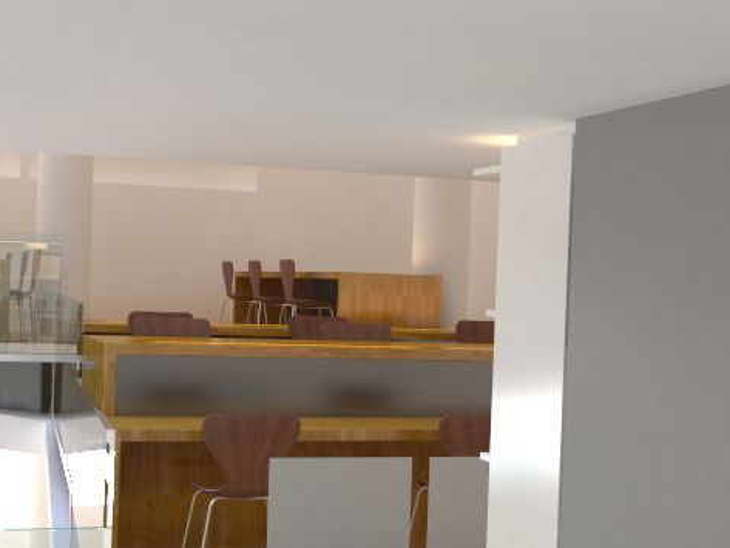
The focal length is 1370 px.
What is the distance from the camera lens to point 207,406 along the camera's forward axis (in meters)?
6.01

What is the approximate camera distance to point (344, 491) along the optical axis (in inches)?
165

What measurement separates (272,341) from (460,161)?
117 inches

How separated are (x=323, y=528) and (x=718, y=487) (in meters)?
2.11

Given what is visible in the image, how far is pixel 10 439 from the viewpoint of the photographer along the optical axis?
8.74 m

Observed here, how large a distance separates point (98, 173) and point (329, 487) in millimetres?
9108

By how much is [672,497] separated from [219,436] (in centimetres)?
306

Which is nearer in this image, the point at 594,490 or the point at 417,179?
the point at 594,490

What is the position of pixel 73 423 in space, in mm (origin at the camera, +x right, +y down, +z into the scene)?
(-1266, 650, 5925)

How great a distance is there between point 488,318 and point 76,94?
1081cm

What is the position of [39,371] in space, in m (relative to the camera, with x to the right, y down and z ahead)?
(-2.16, 0.65, 9.08)

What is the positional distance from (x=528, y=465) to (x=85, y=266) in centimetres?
827

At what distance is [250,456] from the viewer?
526 cm

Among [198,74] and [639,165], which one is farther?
[639,165]

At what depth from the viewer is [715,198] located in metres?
2.28

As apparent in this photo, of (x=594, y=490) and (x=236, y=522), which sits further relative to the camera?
(x=236, y=522)

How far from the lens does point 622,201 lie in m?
2.56

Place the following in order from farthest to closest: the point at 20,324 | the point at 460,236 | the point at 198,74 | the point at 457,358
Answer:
the point at 460,236 > the point at 20,324 > the point at 457,358 > the point at 198,74

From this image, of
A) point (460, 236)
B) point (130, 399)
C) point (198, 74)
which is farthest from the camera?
point (460, 236)

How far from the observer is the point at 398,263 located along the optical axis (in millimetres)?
13550

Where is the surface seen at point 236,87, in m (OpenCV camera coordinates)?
(-0.23, -0.34, 2.49)

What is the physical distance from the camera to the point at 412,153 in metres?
3.59

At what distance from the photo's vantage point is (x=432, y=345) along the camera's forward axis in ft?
22.6
